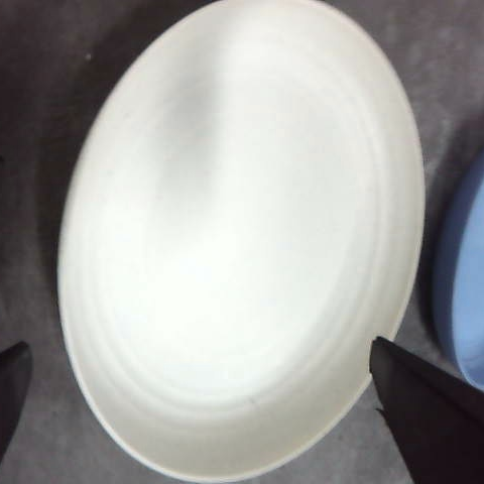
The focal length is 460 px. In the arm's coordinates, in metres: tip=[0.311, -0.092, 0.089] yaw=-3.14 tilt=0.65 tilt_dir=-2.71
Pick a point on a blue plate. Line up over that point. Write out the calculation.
Blue plate: pixel (476, 261)
Where the gripper would land: (111, 306)
Error right in the image ≈ 0.299 m
Error up in the image ≈ -0.009 m, after correcting for the viewing angle (in raw pixels, the point is above the landing spot)
Image right, in the arm's axes = (cos(yaw), sin(yaw)) = (cos(-3.14), sin(-3.14)) = (-1.000, -0.002)
Image up, in the arm's axes = (-sin(yaw), cos(yaw)) = (0.002, -1.000)
Move = error right × image right + error up × image up = 0.299 × (-1.000, -0.002) + (-0.009) × (0.002, -1.000) = (-0.299, 0.008) m
Goal = tip + move = (0.311, -0.092) + (-0.299, 0.008) = (0.012, -0.084) m
Length of the move = √((-0.299)² + 0.008²) = 0.299 m
Lined up to begin with (within 0.02 m)? 0.299 ≥ 0.02, so no
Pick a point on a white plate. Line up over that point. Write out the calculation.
White plate: pixel (241, 234)
Where the gripper would land: (111, 306)
Error right in the image ≈ 0.068 m
Error up in the image ≈ 0.024 m
Image right, in the arm's axes = (cos(yaw), sin(yaw)) = (cos(-3.14), sin(-3.14)) = (-1.000, -0.002)
Image up, in the arm's axes = (-sin(yaw), cos(yaw)) = (0.002, -1.000)
Move = error right × image right + error up × image up = 0.068 × (-1.000, -0.002) + 0.024 × (0.002, -1.000) = (-0.068, -0.024) m
Goal = tip + move = (0.311, -0.092) + (-0.068, -0.024) = (0.243, -0.116) m
Length of the move = √((-0.068)² + (-0.024)²) = 0.072 m
Lined up to begin with (within 0.02 m)? 0.072 ≥ 0.02, so no
